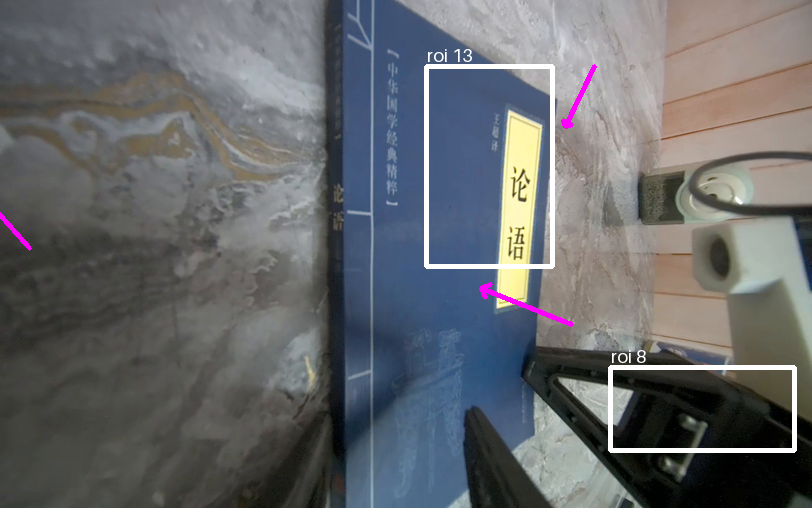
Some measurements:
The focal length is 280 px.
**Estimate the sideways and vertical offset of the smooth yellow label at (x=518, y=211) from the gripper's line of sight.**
right by 6.2 cm; up by 4.2 cm

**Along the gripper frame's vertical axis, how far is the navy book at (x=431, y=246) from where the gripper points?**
up by 4.3 cm

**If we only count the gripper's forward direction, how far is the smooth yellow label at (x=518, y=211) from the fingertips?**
~8.1 cm

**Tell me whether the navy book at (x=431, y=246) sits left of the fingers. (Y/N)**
N

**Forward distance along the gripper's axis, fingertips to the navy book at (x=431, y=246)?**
~3.8 cm

